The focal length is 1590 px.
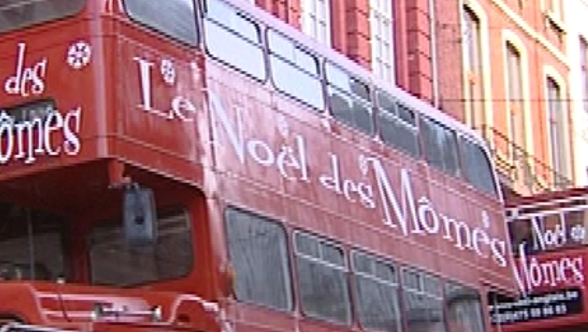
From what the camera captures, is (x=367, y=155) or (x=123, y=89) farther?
(x=367, y=155)

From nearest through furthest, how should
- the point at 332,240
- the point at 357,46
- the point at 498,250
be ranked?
the point at 332,240 < the point at 498,250 < the point at 357,46

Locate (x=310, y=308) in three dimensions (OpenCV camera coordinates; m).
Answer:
(0.14, 1.25, 13.83)

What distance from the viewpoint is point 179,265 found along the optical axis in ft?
40.0

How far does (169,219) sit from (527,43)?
83.4 ft

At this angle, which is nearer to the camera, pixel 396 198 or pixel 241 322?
pixel 241 322

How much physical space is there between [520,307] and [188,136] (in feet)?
35.9

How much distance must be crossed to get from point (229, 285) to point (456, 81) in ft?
67.3

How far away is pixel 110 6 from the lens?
11.9 meters

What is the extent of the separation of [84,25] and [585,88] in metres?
30.4

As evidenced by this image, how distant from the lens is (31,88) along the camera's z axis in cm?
1179

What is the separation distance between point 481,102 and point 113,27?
72.7 feet

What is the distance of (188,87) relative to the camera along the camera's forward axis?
12510 mm

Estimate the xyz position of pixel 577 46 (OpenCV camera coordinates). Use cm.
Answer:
(713, -299, 4069)

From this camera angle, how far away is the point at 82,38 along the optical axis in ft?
38.5

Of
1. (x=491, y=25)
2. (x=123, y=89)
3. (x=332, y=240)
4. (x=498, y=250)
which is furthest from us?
(x=491, y=25)

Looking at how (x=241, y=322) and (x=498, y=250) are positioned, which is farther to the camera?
(x=498, y=250)

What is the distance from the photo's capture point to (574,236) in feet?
72.7

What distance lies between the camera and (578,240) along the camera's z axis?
2208cm

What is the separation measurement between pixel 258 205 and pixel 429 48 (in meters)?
18.2

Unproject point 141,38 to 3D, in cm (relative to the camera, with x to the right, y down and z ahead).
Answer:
(-116, -97, 1209)

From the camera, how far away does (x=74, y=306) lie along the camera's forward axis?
11.1 meters

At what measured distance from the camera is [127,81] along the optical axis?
11.7m
